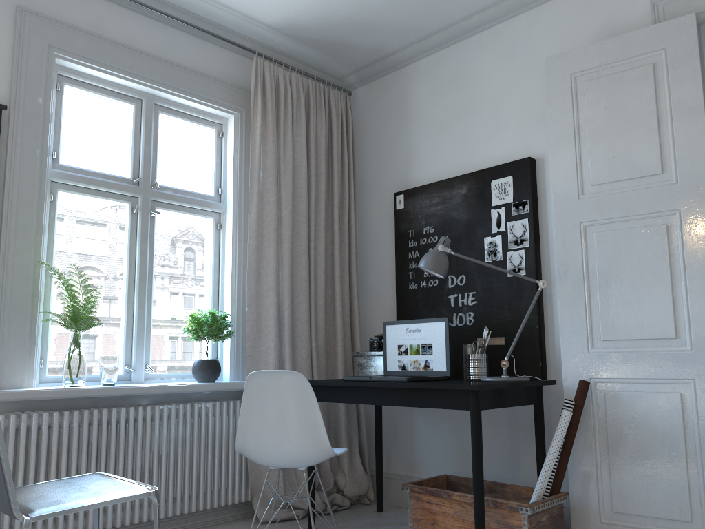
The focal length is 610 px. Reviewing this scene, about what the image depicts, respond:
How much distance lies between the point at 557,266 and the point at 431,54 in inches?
66.6

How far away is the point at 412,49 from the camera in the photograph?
3824 mm

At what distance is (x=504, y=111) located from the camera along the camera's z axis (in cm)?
340

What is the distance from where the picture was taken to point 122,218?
10.7 ft

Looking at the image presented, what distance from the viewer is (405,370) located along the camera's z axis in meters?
3.23

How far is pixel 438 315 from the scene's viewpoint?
11.5 feet

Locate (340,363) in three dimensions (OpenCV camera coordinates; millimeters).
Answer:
(-72, 527, 3673)

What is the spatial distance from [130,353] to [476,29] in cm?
266

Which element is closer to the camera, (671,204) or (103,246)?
(671,204)

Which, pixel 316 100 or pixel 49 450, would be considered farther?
pixel 316 100

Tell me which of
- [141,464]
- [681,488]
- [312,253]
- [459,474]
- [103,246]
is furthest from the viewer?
[312,253]

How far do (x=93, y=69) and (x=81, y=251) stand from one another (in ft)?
3.06

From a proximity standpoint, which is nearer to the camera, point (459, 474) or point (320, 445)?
point (320, 445)

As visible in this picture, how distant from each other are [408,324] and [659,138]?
1.47m

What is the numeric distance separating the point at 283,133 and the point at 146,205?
914 millimetres

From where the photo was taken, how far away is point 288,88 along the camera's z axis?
12.3ft

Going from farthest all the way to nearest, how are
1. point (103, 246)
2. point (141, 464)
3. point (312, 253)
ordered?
point (312, 253), point (103, 246), point (141, 464)

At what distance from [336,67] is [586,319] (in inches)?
94.0

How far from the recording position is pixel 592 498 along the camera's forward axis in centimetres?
270

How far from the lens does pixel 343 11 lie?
346cm

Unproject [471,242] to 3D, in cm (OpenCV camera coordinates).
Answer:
(66, -19, 340)

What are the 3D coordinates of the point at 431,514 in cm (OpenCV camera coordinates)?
(36, 108, 277)

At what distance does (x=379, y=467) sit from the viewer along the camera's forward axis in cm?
353
